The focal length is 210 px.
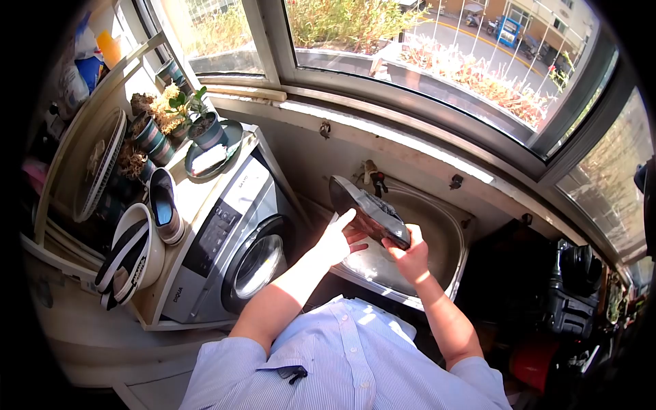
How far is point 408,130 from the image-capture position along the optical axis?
452 millimetres

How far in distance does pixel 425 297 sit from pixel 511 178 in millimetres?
354

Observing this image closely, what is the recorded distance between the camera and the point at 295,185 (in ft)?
4.156

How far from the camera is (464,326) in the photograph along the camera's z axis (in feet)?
1.056

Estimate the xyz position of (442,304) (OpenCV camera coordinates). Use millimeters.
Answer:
(207, 193, 359)

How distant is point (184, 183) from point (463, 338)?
0.791m

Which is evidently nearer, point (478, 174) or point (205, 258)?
point (478, 174)

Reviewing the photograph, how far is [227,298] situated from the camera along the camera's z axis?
639 mm

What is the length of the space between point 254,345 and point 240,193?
0.452 metres

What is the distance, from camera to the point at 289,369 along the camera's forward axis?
19.1 centimetres

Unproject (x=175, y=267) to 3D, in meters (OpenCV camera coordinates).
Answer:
(-0.446, 0.157, 0.422)

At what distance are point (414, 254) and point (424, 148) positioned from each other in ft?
0.765

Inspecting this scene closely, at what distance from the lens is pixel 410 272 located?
1.288 feet

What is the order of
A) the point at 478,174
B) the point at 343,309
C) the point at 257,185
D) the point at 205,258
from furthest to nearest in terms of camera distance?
the point at 257,185 → the point at 205,258 → the point at 478,174 → the point at 343,309

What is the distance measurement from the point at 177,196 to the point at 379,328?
0.610 meters

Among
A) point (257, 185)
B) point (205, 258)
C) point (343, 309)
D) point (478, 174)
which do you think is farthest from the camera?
point (257, 185)

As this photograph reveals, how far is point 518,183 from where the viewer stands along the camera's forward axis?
1.258 feet

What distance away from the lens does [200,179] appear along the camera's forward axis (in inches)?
18.80

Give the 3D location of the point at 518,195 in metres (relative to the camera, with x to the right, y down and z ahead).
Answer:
(0.433, -0.034, 0.374)

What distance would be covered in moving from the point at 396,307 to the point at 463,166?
1082 mm

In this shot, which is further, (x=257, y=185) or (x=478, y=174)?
(x=257, y=185)

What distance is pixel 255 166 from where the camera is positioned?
60.4cm
